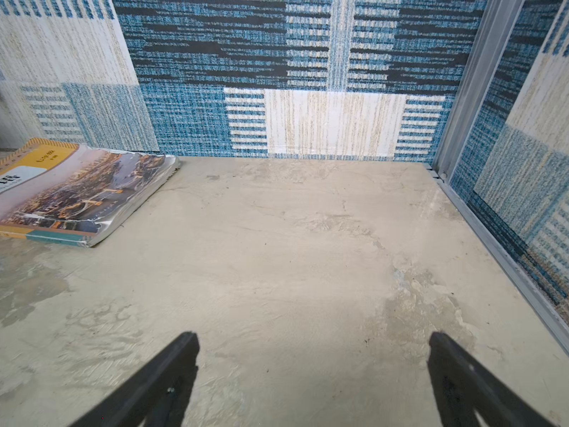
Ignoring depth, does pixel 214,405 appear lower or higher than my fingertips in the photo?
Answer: lower
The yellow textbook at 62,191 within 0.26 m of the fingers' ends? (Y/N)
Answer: N
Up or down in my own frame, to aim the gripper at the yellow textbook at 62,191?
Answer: down
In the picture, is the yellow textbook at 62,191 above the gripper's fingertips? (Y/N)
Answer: Y
